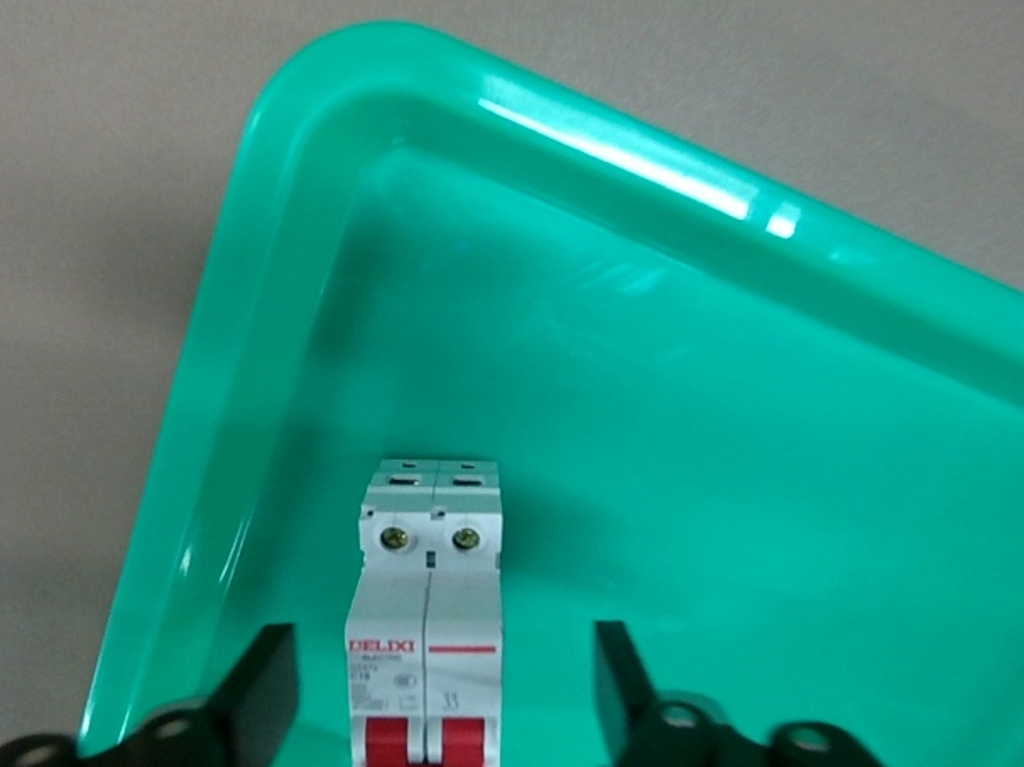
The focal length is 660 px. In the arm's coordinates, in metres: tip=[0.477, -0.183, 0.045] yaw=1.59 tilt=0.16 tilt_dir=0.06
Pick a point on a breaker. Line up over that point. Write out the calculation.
Breaker: at (430, 642)
Where the gripper would land: (444, 646)
Gap right in the image: about -0.002 m
Gap up in the image: about 0.013 m
Image right, in the arm's axes = (cos(yaw), sin(yaw)) = (cos(1.59), sin(1.59)) = (-0.019, 1.000)
Image up, in the arm's axes = (-sin(yaw), cos(yaw)) = (-1.000, -0.019)
Move = gap right * image right + gap up * image up = -0.002 * (-0.019, 1.000) + 0.013 * (-1.000, -0.019) = (-0.013, -0.002) m
Goal = tip + move = (0.477, -0.183) + (-0.013, -0.002) = (0.464, -0.185) m
Length of the move = sqrt((-0.013)^2 + (-0.002)^2) = 0.013 m
Lined up before moving (within 0.02 m)? 0.013 < 0.02, so yes
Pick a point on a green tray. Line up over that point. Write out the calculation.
Green tray: at (703, 472)
Where the gripper would land: (444, 646)
Gap right in the image: about 0.079 m
Gap up in the image: about 0.027 m
Image right, in the arm's axes = (cos(yaw), sin(yaw)) = (cos(1.59), sin(1.59)) = (-0.019, 1.000)
Image up, in the arm's axes = (-sin(yaw), cos(yaw)) = (-1.000, -0.019)
Move = gap right * image right + gap up * image up = 0.079 * (-0.019, 1.000) + 0.027 * (-1.000, -0.019) = (-0.029, 0.078) m
Goal = tip + move = (0.477, -0.183) + (-0.029, 0.078) = (0.448, -0.105) m
Length of the move = sqrt((-0.029)^2 + 0.078^2) = 0.083 m
Lined up before moving (within 0.02 m)? 0.083 >= 0.02, so no
